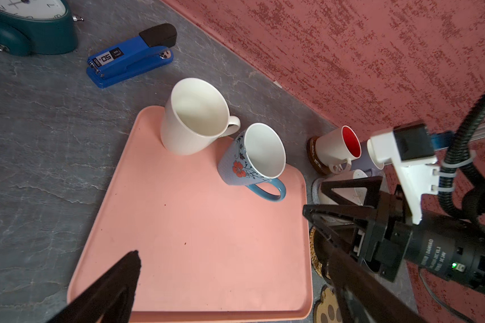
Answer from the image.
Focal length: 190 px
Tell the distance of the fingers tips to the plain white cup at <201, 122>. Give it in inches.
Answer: 9.2
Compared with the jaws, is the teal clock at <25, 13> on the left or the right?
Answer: left
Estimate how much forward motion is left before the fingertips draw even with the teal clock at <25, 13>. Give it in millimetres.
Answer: 207
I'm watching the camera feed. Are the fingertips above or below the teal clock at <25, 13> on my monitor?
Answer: below
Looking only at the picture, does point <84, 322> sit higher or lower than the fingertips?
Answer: lower
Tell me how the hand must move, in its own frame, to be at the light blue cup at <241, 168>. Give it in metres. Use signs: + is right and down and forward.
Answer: +0.013, +0.062, +0.183
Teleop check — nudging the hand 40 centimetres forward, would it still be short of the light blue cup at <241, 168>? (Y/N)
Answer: N
